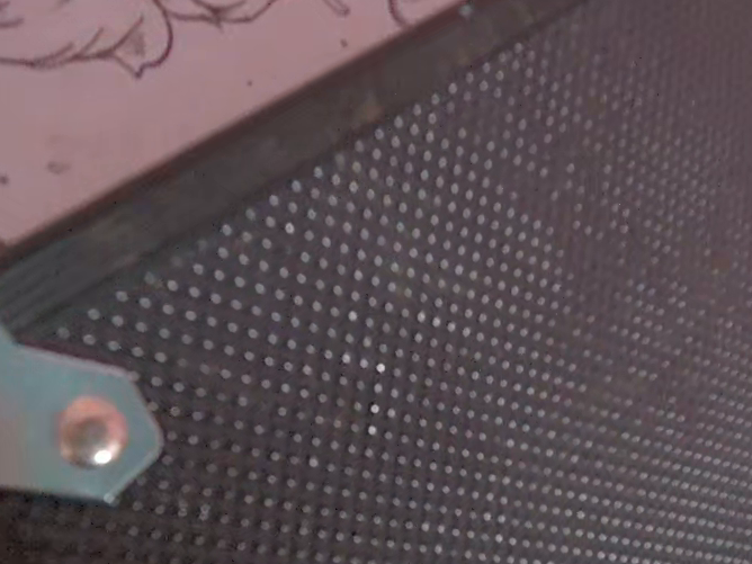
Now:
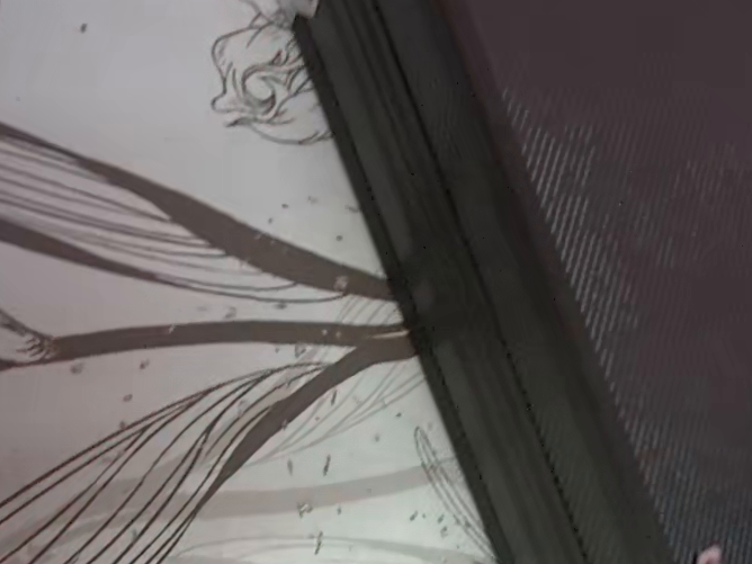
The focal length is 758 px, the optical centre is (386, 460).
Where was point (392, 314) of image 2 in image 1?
hidden
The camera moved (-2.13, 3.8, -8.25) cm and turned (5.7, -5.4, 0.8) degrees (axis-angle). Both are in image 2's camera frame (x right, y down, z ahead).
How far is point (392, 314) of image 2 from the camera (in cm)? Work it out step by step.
Match in image 1: hidden, so can't triangulate
Estimated depth ≈ 22.1 cm
